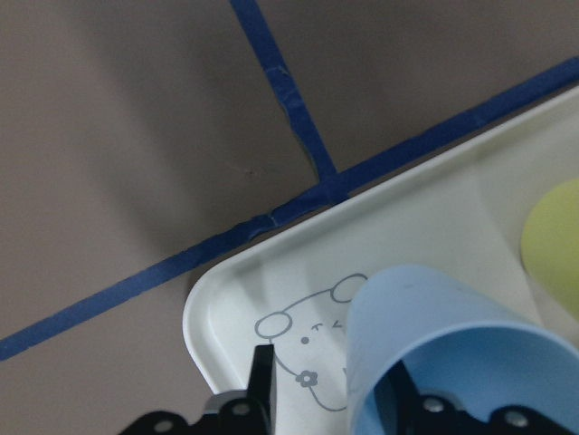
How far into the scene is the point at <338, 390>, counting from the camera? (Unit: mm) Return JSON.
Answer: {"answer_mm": 210}
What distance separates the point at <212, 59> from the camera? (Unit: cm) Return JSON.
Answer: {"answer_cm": 17.8}
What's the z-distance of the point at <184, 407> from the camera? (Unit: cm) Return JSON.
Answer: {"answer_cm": 21.1}
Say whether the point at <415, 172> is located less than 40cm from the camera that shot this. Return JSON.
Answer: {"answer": true}
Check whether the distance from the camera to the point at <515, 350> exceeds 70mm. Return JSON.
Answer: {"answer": true}
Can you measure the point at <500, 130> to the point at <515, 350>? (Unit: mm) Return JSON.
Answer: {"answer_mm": 92}
